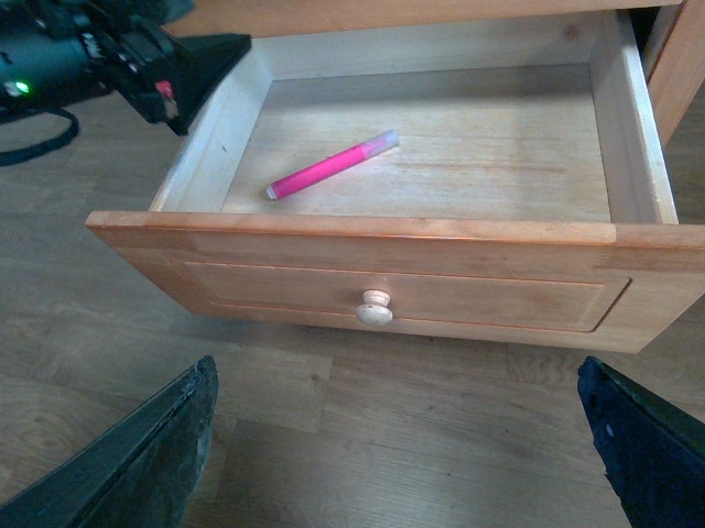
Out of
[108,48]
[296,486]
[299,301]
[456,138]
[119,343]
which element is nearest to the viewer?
[108,48]

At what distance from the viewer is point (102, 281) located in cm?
80.4

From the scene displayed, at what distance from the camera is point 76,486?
6.1 centimetres

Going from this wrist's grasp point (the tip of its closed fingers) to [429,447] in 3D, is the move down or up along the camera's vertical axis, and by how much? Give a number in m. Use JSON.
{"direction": "down", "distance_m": 0.205}

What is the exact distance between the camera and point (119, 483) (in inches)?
2.51

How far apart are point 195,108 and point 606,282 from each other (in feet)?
0.977

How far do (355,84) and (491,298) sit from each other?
306mm

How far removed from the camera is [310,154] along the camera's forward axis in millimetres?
433

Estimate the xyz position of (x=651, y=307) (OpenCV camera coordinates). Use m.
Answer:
(0.177, 0.023, 0.259)

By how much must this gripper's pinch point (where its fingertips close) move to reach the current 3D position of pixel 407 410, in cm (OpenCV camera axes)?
(6.4, 16.6, 48.4)

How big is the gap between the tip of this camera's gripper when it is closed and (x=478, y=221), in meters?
0.147

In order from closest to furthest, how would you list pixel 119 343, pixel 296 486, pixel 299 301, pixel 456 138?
1. pixel 299 301
2. pixel 456 138
3. pixel 296 486
4. pixel 119 343

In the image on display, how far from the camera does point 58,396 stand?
0.697m

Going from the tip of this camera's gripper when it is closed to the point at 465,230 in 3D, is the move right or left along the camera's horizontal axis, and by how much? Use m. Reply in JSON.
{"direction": "right", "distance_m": 0.050}

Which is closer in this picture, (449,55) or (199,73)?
(199,73)

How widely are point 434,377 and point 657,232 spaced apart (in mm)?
424

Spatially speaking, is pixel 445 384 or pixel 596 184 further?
pixel 445 384

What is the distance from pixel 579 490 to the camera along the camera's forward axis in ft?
1.664

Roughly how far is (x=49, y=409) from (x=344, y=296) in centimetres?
64.2

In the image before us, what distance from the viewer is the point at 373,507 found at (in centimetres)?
53.5

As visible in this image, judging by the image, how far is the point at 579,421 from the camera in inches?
21.36

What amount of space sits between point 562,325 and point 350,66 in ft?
1.123

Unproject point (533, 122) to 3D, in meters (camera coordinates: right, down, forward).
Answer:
(0.165, -0.135, 0.399)

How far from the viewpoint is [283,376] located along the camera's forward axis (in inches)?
25.18

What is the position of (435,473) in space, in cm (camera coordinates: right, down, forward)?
(10.2, 25.4, 54.2)

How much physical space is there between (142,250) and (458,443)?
44.3 cm

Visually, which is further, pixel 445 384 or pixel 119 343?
pixel 119 343
